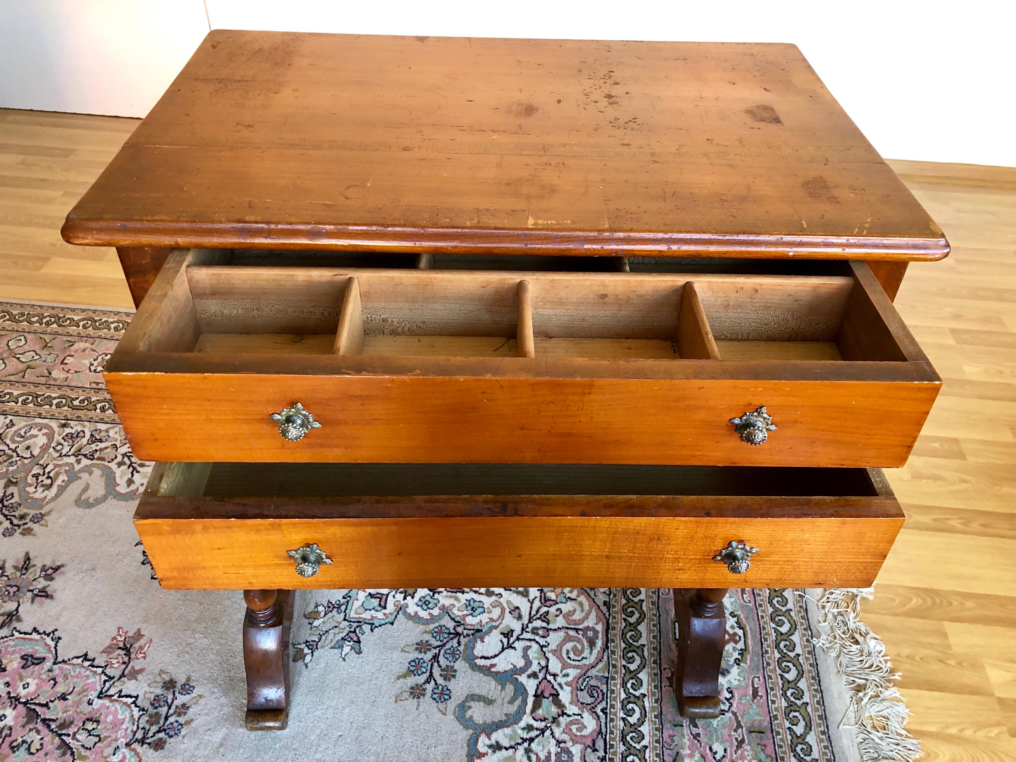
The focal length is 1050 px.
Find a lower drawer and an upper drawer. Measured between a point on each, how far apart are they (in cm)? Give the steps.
Lower drawer: at (512, 524), depth: about 67.9 cm
Upper drawer: at (520, 366), depth: about 63.3 cm
Difference in the image plane: about 10.2 cm
Depth difference = 67.9 - 63.3 = 4.6 cm
Straight-line distance = sqrt(difference in the image plane^2 + depth difference^2) = sqrt(10.2^2 + 4.6^2) = 11.2 cm
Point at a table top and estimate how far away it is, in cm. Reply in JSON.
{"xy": [502, 152], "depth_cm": 76.7}
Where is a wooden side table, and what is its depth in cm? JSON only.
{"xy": [508, 323], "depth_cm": 74.2}
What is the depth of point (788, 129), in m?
0.816
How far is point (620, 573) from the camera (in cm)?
71.5
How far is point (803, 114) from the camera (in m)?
0.839
